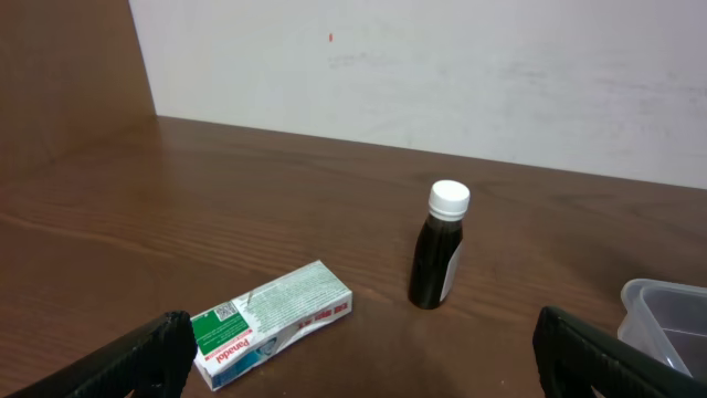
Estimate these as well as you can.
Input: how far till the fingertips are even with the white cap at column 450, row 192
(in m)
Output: 0.175
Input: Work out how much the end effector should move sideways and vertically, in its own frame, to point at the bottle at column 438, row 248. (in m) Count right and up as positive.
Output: (0.066, -0.088)
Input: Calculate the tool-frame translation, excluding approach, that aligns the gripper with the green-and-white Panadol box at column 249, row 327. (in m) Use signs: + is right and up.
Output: (-0.076, -0.122)
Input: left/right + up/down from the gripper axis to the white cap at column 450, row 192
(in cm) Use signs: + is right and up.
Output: (7.1, -4.2)
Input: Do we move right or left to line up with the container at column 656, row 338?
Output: right
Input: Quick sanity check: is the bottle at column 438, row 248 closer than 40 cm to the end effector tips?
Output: yes
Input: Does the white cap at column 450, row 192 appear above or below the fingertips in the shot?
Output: above
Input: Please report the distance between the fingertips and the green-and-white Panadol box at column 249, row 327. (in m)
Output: 0.185
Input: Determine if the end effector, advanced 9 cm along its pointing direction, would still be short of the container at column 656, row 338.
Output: no
